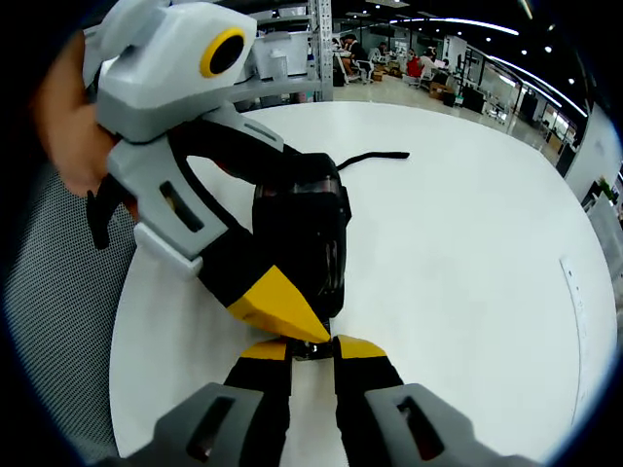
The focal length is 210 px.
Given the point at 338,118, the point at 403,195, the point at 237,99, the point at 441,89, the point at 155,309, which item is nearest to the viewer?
the point at 155,309

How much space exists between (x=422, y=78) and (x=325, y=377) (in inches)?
186.51

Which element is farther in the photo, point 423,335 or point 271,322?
point 423,335

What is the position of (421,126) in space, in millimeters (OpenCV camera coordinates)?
(205, -213, 308)

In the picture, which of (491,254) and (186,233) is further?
(491,254)

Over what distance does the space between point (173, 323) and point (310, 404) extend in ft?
0.39

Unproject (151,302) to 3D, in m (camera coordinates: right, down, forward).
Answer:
(-0.146, 0.056, 0.137)

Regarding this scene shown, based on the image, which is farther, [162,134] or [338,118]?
[338,118]

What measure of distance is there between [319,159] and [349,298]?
0.09 meters

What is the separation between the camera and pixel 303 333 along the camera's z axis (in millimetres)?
82

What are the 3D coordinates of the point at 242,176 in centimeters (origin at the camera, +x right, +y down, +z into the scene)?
(-5.3, -4.8, 14.4)

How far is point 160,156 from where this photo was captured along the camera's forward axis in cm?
6.6

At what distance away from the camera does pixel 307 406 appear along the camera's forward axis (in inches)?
3.78

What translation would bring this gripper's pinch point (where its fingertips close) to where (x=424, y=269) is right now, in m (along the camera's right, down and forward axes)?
(0.085, -0.039, 0.021)

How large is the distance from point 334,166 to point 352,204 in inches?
3.74

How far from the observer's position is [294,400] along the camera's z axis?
0.10 meters

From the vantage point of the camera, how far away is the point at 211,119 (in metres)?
0.10

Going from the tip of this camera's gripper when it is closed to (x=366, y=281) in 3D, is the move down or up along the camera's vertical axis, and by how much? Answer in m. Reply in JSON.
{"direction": "up", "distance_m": 0.031}

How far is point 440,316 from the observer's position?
0.402 feet

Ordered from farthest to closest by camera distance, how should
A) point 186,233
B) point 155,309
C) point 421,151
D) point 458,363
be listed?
point 421,151 > point 155,309 > point 458,363 > point 186,233

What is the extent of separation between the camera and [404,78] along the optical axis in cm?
303.6

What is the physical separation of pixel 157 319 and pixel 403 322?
7.66 inches

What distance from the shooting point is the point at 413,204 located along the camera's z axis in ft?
0.61

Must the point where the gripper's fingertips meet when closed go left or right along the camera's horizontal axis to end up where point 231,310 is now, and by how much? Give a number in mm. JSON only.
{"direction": "left", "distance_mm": 38}

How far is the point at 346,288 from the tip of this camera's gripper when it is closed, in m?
0.04

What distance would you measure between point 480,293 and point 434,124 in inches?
14.32

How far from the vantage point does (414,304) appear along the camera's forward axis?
0.13m
